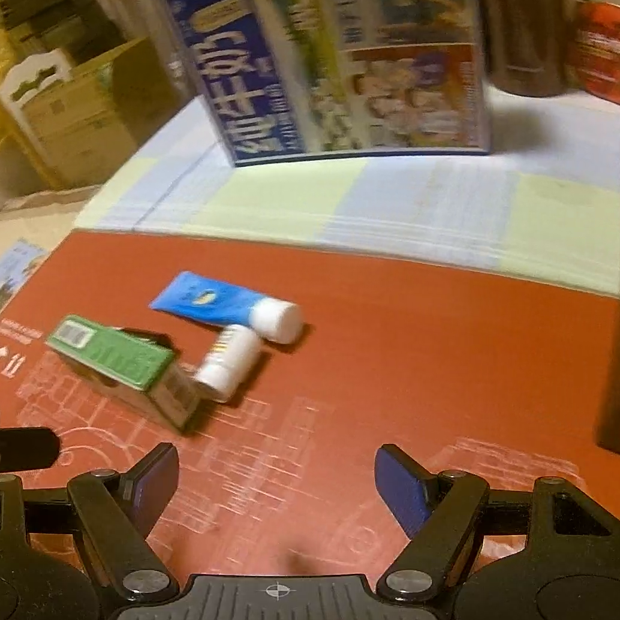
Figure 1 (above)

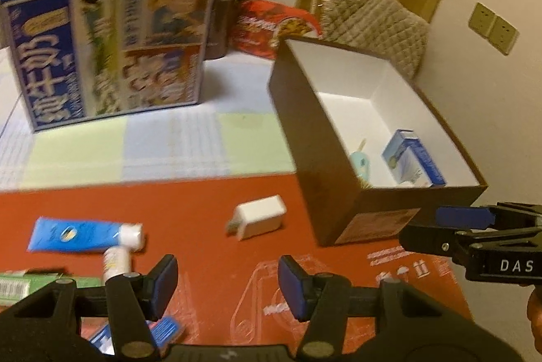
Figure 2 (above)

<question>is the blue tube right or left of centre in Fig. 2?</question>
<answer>left</answer>
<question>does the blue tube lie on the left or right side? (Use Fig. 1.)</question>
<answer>left</answer>
